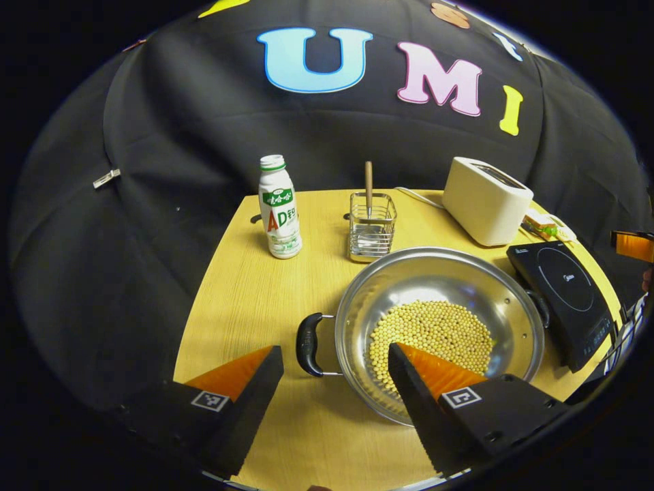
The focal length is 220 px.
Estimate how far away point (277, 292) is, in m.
0.335
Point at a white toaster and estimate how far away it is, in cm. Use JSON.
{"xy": [485, 198], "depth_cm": 37.8}
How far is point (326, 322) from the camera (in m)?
0.286
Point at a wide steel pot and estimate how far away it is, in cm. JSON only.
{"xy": [422, 273], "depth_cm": 29.1}
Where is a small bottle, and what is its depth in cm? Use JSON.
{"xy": [276, 193], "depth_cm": 30.8}
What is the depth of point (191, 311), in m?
0.286
